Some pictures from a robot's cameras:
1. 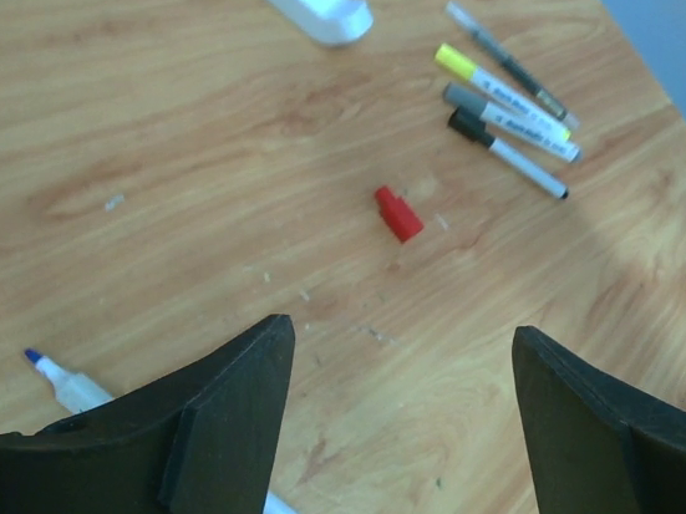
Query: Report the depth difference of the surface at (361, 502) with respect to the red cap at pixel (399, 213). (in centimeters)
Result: -6.0 centimetres
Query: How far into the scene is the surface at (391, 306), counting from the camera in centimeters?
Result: 29.3 centimetres
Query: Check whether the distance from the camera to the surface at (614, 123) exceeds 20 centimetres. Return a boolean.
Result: true
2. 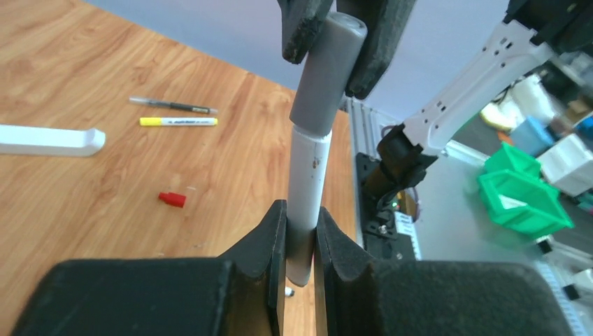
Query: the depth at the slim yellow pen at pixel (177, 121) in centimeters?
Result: 48.8 centimetres
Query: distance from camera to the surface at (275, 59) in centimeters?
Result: 72.6 centimetres
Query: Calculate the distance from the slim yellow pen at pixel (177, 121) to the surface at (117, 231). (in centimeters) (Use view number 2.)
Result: 20.4 centimetres
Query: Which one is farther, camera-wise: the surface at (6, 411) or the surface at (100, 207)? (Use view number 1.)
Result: the surface at (100, 207)
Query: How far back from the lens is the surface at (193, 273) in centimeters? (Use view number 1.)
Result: 25.8 centimetres
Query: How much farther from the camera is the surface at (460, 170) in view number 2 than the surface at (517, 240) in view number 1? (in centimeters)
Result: 45.2 centimetres
